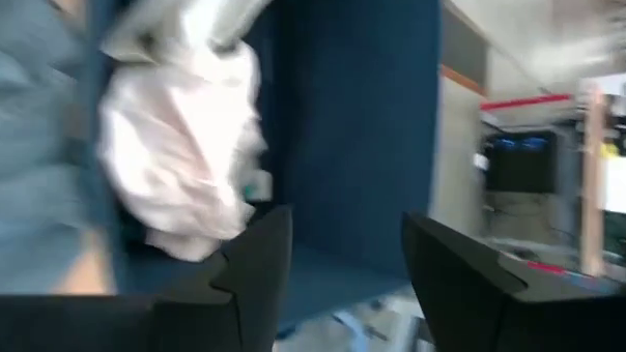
The point at 435,312 is how far from the camera? 81mm
The point at 351,246 is how far from the camera? 392mm
The point at 584,340 is how far from the camera? 42mm
The point at 186,48 is how far from the camera? 261mm
The point at 483,328 is how far from the camera? 63mm
